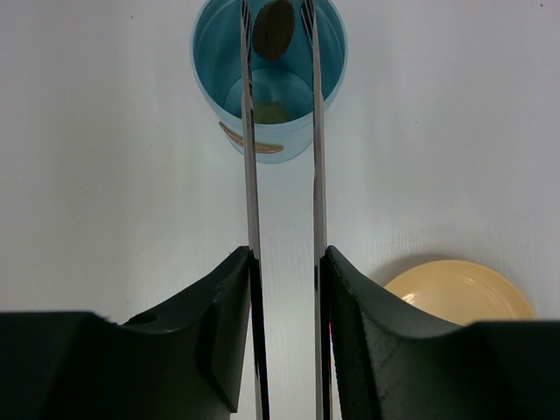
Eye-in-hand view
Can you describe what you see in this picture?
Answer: My gripper's two long fingers reach over a blue cup with a dark brown oval object at its opening, on a pale surface with part of a round yellowish item at the lower right.
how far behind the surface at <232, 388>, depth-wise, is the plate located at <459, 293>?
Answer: 26.9 cm
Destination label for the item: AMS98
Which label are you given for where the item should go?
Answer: AMS98
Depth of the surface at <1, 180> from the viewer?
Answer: 36.8 cm
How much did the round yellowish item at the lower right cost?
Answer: I can't tell from the photo.
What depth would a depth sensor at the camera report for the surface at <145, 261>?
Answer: 37.0 cm
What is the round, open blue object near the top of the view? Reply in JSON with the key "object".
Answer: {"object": "cup"}
